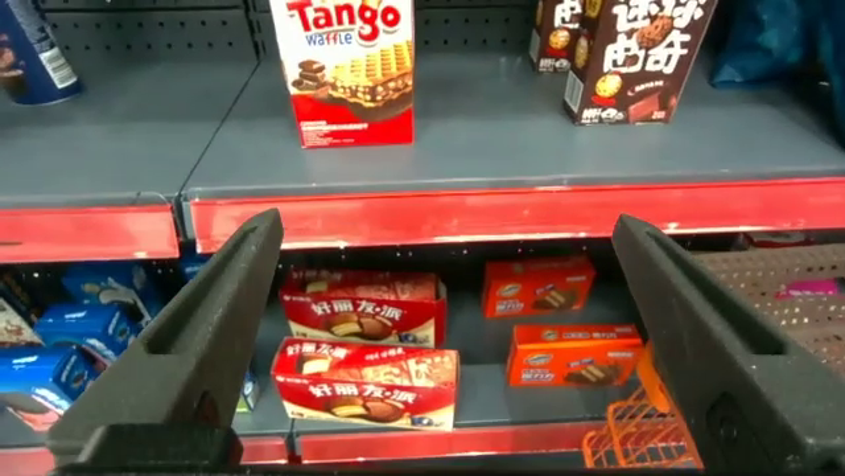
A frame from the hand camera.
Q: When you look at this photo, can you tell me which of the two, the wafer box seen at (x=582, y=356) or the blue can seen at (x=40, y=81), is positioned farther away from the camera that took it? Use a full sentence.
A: Of the wafer box seen at (x=582, y=356) and the blue can seen at (x=40, y=81), the more remote from the camera is the wafer box.
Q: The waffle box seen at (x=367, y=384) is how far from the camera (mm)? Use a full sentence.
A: From the viewpoint of this photo, the waffle box seen at (x=367, y=384) is 529 mm away.
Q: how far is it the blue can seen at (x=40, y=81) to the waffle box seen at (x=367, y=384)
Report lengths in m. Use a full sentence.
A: The actual distance between the blue can seen at (x=40, y=81) and the waffle box seen at (x=367, y=384) is close to 0.470 m.
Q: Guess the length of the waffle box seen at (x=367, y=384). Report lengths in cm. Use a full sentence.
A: Measured along its longest side, the waffle box seen at (x=367, y=384) is about 23.0 cm.
